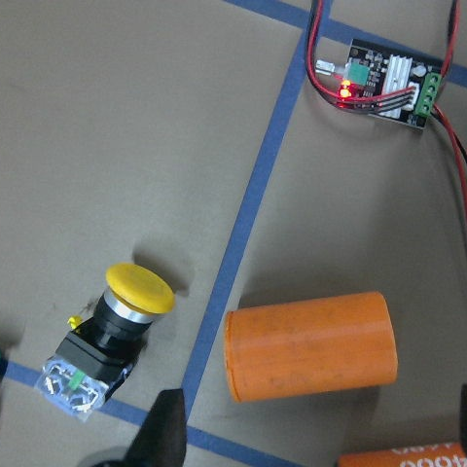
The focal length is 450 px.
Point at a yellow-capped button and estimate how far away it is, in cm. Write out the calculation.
Pixel: (132, 282)
Edge pixels: (106, 273), (173, 303)
Size in pixels = √((173 − 106)² + (303 − 273)²) = 73 px
Actual size ≈ 3.6 cm
Distance = focal length × actual size / size in pixels = 450 × 3.6 / 73 = 22.2 cm
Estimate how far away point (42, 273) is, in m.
0.256
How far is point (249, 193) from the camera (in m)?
0.251
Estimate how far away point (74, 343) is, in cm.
22.8
